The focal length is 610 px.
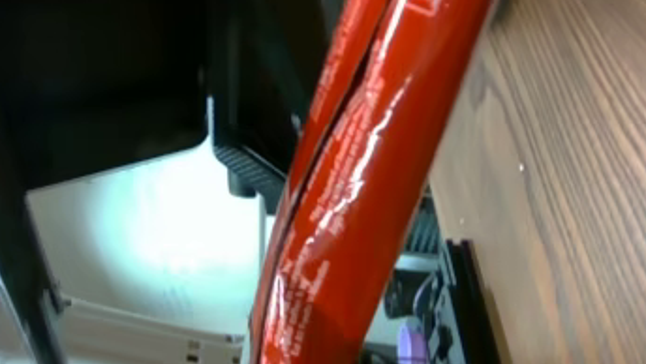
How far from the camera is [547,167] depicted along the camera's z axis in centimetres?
38.5

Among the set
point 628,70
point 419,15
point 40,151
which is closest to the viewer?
point 419,15

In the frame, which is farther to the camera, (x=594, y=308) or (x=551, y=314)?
(x=551, y=314)

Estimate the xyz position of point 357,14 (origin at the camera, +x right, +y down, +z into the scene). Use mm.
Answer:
(4, -18, 67)

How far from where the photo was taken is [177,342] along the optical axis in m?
0.39

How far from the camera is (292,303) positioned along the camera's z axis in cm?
7.5

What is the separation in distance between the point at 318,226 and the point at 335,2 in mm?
385

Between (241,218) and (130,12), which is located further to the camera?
(241,218)

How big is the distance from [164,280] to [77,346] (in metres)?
3.10

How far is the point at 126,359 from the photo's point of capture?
36.3cm

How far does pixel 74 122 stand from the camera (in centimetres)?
14.0

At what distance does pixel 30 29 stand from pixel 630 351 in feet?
0.94

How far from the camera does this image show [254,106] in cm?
14.2

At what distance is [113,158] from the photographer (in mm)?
151

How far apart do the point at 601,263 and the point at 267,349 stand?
28.3 centimetres

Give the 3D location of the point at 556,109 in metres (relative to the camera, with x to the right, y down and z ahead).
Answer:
(0.138, -0.042, 0.377)

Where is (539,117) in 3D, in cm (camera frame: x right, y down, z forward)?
(13.7, -4.0, 40.1)

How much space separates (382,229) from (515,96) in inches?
15.69

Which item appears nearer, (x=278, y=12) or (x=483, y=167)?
(x=278, y=12)

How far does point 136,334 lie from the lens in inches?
14.85

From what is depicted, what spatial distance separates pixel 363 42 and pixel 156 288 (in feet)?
11.39

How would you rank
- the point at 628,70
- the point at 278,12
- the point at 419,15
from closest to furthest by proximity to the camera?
the point at 419,15, the point at 278,12, the point at 628,70

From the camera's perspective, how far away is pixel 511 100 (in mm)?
448
